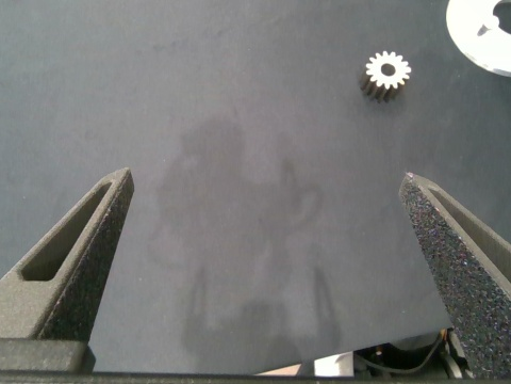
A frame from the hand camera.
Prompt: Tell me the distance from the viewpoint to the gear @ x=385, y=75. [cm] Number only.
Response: 34.7

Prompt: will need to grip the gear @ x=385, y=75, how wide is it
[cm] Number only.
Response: 4.0

